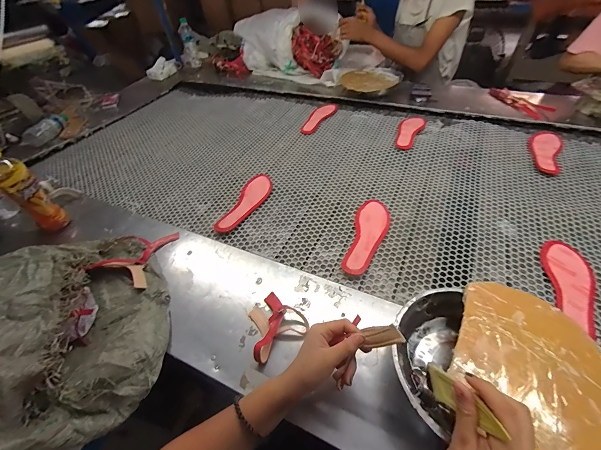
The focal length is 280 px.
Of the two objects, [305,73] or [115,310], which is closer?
[115,310]

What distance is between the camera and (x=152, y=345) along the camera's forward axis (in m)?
0.48

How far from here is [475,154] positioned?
0.85m

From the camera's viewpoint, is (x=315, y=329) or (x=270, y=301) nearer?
(x=315, y=329)

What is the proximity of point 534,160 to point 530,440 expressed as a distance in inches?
31.83

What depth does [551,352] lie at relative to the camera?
372mm

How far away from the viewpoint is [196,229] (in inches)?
28.46

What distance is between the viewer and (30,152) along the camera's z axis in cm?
100.5

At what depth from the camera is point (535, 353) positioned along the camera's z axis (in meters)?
0.37

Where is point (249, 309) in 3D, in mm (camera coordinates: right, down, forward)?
(-95, 156, 519)

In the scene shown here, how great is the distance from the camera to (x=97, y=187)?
89.9 cm

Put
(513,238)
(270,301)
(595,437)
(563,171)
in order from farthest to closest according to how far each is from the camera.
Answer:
1. (563,171)
2. (513,238)
3. (270,301)
4. (595,437)

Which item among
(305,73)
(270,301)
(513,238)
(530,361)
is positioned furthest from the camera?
(305,73)

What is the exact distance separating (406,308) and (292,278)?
222 mm

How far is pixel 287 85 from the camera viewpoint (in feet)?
4.32

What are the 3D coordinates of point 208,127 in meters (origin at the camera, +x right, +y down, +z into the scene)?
(-0.357, -0.376, 1.081)

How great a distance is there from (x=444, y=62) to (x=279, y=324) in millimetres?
1359

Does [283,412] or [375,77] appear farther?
[375,77]

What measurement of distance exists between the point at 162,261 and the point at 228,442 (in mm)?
384

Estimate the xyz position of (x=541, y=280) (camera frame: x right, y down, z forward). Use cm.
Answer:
(47.4, 10.9, 55.1)

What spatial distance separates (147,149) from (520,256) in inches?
46.69

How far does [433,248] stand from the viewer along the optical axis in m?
0.63

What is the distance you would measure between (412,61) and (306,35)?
0.48m
